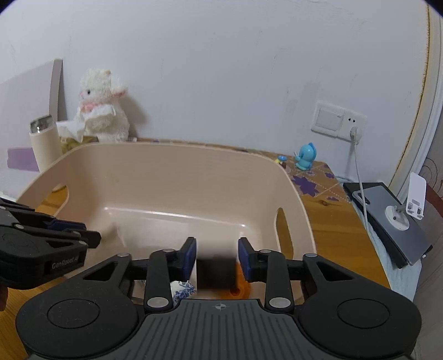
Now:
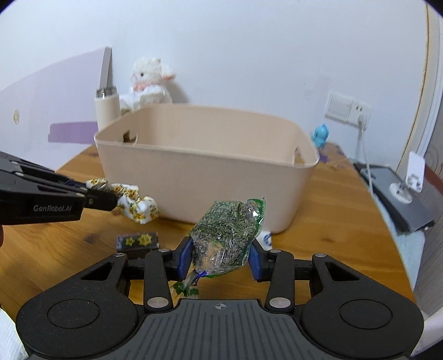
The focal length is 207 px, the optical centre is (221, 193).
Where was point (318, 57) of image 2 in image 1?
[304, 59]
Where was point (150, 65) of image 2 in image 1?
[98, 80]
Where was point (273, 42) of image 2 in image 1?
[248, 41]
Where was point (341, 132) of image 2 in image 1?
[330, 148]
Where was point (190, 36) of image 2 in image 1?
[147, 39]
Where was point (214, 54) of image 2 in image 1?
[175, 59]
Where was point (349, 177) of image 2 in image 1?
[343, 213]
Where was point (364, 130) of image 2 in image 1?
[356, 144]
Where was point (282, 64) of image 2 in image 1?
[259, 69]
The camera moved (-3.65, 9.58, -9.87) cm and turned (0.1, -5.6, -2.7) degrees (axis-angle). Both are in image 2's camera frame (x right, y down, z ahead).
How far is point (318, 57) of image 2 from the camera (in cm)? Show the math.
Match in image 1: (304, 59)
Lens distortion: too large to triangulate
Depth: about 48.4 cm
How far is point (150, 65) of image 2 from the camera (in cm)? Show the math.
Match in image 1: (98, 80)
Lens distortion: too large to triangulate
Depth: about 50.9 cm
